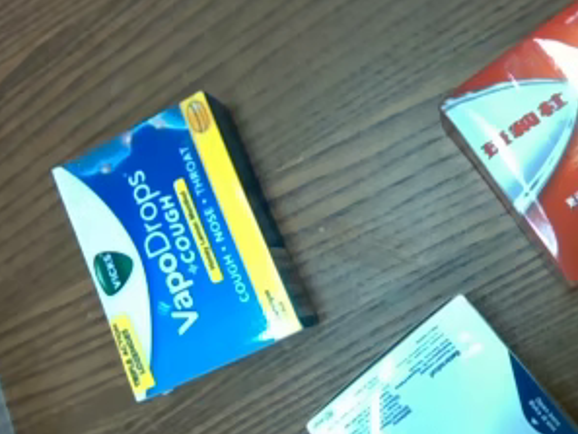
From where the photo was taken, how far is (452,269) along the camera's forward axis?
0.27 meters

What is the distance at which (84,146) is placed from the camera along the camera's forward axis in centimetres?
32.7

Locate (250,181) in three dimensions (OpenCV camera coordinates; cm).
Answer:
(-1.6, -1.5, 28.0)

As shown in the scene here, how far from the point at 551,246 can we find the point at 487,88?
6.5 centimetres

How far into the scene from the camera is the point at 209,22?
1.025 ft

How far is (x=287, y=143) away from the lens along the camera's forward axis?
0.29 meters

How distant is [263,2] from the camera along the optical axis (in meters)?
0.30

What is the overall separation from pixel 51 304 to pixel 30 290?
14 millimetres

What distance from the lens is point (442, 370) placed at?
0.23 metres

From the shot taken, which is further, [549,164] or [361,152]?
[361,152]

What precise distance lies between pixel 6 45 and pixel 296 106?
16.2cm

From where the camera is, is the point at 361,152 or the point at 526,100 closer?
the point at 526,100

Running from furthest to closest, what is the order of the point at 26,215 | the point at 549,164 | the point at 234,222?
the point at 26,215
the point at 234,222
the point at 549,164

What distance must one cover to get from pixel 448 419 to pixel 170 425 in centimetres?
13.8

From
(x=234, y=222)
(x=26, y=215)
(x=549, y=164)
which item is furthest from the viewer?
(x=26, y=215)

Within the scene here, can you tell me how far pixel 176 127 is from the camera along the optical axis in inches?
11.13

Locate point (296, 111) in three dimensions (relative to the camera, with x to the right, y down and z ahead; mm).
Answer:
(4, -48, 294)

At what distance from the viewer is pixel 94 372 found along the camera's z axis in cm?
31.4

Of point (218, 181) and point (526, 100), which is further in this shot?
point (218, 181)

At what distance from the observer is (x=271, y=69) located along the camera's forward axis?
30.0cm

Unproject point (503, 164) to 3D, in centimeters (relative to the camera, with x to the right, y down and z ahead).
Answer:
(8.2, -2.0, 23.4)

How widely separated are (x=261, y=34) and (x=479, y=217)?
5.22 inches

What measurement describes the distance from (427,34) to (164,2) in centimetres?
13.0
